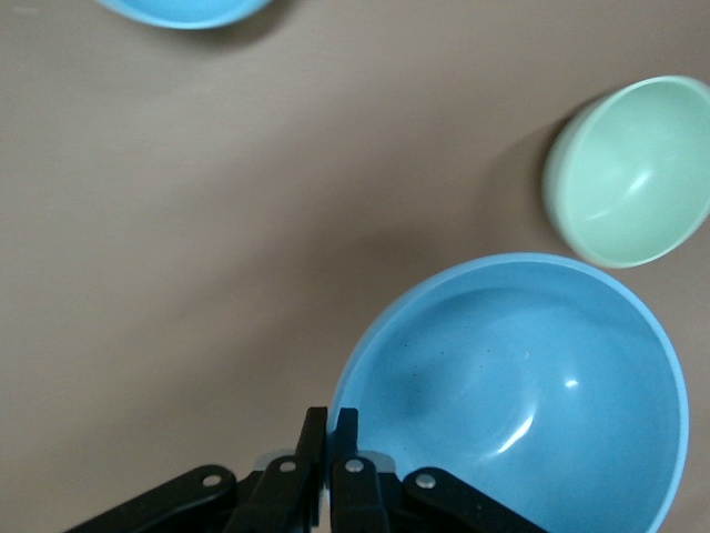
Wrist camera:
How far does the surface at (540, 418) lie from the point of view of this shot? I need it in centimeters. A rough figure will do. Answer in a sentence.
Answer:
The surface at (540, 418) appears at a camera distance of 18 cm.
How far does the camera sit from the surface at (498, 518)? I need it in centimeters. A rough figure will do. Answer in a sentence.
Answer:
The depth of the surface at (498, 518) is 9 cm.
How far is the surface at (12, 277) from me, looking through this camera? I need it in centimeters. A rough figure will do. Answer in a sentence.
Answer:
From where the picture was taken, the surface at (12, 277) is about 30 cm away.
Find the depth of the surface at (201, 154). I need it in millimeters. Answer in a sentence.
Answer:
The distance from the camera to the surface at (201, 154) is 294 mm.
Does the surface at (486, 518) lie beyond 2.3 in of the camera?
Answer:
Yes.
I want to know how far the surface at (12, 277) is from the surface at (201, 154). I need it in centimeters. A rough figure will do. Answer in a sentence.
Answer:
The straight-line distance between the surface at (12, 277) and the surface at (201, 154) is 16 cm.
